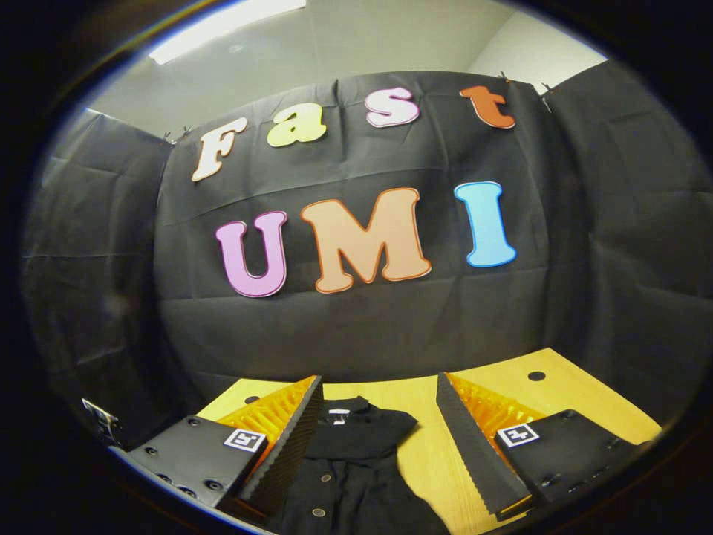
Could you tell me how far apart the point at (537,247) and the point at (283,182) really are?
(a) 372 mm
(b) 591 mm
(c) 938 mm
c
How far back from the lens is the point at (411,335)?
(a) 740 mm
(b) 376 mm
a
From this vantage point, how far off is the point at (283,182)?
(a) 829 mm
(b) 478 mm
a
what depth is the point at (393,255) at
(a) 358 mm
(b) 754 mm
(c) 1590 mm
b
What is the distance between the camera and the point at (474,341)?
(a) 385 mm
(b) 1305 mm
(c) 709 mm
c
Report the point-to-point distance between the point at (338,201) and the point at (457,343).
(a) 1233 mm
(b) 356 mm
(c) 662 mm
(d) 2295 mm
c
